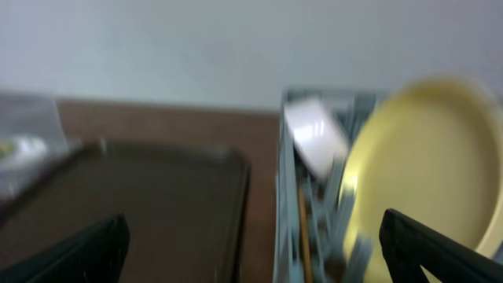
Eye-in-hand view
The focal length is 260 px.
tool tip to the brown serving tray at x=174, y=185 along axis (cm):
23.8
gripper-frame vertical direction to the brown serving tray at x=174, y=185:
down
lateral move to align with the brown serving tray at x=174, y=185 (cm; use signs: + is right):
-11.1
